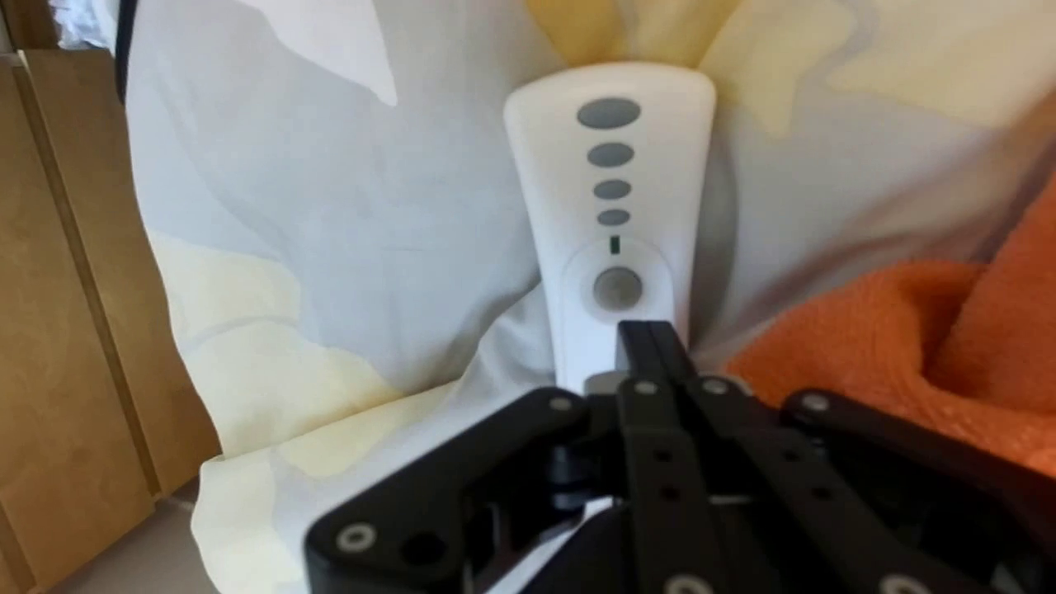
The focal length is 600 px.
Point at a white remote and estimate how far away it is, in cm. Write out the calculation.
Location: (610, 120)
Edges: (533, 238), (699, 205)
Apparent size = sqrt((699 - 533)^2 + (238 - 205)^2) = 169 px
Physical size: about 4.9 cm
Depth = focal length * physical size / apparent size = 600 * 4.9 / 169 = 17.4 cm
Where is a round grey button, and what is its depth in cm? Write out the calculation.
Location: (617, 285)
Edges: (593, 289), (642, 289)
Apparent size = 642 - 593 = 49 px
Physical size: about 1.4 cm
Depth = focal length * physical size / apparent size = 600 * 1.4 / 49 = 17.1 cm
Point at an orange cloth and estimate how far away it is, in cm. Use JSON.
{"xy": [926, 341], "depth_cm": 14.5}
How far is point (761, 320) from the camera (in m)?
0.186
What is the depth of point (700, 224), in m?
0.185
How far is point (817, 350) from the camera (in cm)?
14.6
